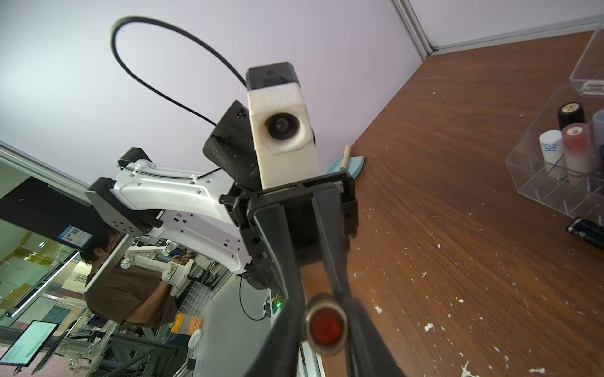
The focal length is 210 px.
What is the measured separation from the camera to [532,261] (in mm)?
260

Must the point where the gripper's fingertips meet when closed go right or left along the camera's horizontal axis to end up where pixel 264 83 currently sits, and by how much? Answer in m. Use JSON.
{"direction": "left", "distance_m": 0.032}

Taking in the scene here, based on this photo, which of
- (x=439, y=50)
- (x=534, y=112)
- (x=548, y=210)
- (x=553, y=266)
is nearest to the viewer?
(x=553, y=266)

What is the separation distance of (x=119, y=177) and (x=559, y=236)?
1.936 feet

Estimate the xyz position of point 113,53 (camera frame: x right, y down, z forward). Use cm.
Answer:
(-47.4, -30.2, 50.0)

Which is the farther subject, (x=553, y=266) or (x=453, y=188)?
(x=453, y=188)

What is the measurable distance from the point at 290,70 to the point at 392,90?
2.289ft

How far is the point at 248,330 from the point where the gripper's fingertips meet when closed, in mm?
626

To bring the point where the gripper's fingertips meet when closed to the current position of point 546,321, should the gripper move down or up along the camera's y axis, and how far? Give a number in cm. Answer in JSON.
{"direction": "down", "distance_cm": 8.4}

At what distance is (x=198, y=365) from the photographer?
0.691m

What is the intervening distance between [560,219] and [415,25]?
25.64 inches

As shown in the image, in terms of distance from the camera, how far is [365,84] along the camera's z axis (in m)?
0.705

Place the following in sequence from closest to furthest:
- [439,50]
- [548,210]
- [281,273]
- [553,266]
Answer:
[281,273] → [553,266] → [548,210] → [439,50]

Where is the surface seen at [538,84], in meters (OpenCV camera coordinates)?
(0.410, -0.178, 0.380)

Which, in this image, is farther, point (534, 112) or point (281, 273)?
point (534, 112)

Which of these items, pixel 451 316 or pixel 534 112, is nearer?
pixel 451 316

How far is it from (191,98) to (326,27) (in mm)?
434

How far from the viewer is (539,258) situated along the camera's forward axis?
25.6cm

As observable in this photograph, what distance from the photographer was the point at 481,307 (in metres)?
0.271

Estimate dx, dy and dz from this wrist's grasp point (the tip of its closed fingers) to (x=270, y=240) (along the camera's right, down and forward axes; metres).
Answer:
(-0.028, -0.019, 0.045)

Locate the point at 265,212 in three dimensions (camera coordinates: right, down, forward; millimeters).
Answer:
(-34, 16, 154)

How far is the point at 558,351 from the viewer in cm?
21.0

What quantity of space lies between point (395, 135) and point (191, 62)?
595mm

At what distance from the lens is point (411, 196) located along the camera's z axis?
1.467 feet

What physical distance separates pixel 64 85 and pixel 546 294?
0.988 meters

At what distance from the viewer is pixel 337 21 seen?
0.614 metres

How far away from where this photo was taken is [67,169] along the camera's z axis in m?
0.594
